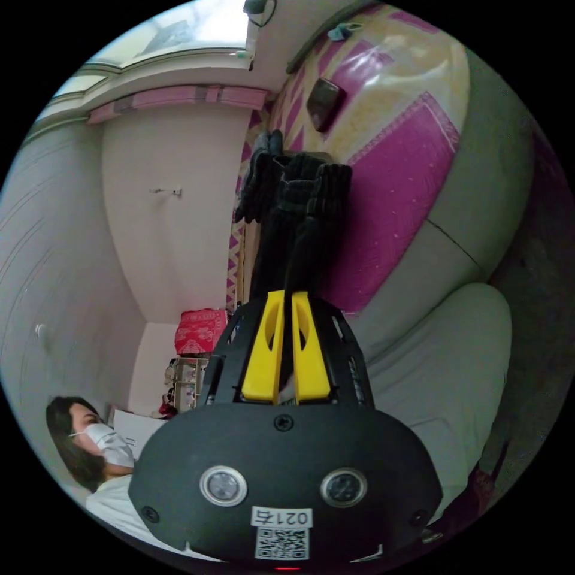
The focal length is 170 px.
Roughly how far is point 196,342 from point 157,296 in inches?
53.02

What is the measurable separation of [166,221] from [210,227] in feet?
2.44

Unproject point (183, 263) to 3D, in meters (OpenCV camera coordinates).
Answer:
(-1.931, -0.556, 2.704)

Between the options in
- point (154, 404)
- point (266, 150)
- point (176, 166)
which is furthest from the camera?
point (154, 404)

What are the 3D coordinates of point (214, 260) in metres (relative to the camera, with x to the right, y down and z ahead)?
(-1.348, -0.595, 2.801)

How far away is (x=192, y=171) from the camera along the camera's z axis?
172.9 centimetres

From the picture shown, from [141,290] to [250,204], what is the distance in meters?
3.76

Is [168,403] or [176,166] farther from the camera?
[168,403]

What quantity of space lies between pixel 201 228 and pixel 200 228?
21 millimetres

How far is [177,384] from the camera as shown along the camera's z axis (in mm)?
2780

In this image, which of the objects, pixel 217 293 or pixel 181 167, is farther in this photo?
pixel 217 293

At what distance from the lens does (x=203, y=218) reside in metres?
2.25

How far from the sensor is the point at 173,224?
7.206 feet

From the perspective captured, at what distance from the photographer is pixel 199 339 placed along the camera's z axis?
3.19 m

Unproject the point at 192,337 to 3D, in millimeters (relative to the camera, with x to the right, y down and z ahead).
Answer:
(-2059, 906, 3181)

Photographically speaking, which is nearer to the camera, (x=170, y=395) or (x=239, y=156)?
(x=239, y=156)

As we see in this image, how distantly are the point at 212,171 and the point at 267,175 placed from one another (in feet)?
6.61

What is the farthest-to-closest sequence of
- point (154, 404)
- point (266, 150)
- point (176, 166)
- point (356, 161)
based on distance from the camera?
1. point (154, 404)
2. point (176, 166)
3. point (266, 150)
4. point (356, 161)

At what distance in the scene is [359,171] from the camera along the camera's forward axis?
0.19 metres

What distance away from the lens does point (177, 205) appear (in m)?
2.02

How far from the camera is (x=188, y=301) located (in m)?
3.33

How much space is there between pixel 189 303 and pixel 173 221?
184.9cm

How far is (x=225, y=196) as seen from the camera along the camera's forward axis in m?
2.09
